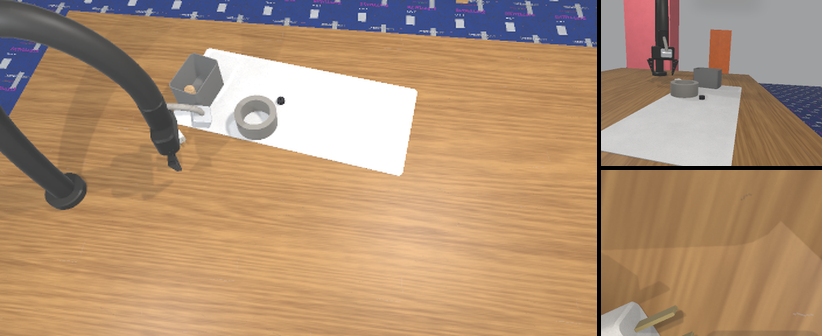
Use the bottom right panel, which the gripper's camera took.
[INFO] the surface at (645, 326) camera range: 15 centimetres
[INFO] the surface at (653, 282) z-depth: 16 centimetres
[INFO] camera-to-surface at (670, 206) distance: 15 centimetres
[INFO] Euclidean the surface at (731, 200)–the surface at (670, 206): 2 centimetres
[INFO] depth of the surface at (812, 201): 14 centimetres
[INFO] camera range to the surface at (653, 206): 15 centimetres
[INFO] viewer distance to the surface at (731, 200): 14 centimetres
